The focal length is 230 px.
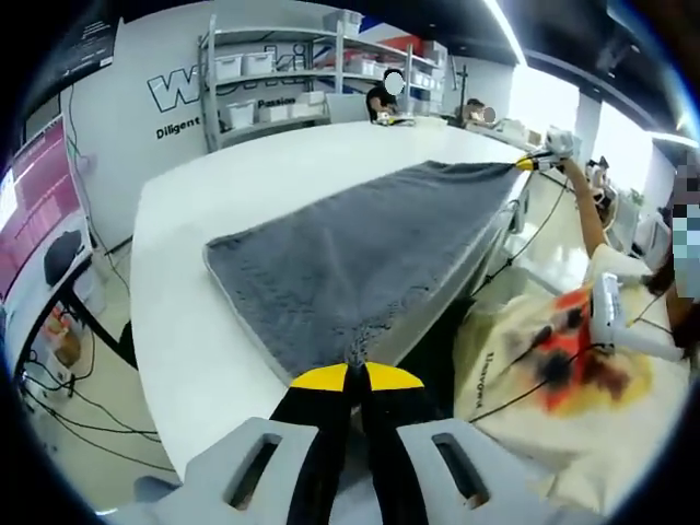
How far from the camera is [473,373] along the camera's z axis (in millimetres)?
344

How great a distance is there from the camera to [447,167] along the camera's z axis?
1.696 feet

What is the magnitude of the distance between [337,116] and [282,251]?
1.814 meters

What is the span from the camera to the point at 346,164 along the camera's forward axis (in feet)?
2.074

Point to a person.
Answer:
(383, 96)

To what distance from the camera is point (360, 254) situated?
25.0cm

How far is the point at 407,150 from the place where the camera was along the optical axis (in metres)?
0.803

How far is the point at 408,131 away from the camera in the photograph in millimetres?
1208

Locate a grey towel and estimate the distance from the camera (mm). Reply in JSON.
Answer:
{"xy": [361, 253], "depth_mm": 251}

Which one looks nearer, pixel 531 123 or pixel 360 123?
pixel 360 123

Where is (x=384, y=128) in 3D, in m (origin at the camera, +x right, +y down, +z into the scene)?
(0.185, -0.809, 1.238)

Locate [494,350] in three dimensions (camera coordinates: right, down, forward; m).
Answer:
(0.261, 0.164, 0.349)

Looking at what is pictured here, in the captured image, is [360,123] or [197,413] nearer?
[197,413]

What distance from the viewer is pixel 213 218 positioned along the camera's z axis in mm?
406

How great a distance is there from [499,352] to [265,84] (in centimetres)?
320.8

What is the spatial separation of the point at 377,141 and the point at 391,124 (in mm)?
615

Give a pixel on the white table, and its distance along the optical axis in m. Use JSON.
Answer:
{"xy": [182, 316], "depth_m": 0.229}

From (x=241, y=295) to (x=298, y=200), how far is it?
285 mm

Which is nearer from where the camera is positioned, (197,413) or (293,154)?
(197,413)

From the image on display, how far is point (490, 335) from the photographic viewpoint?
1.262 ft
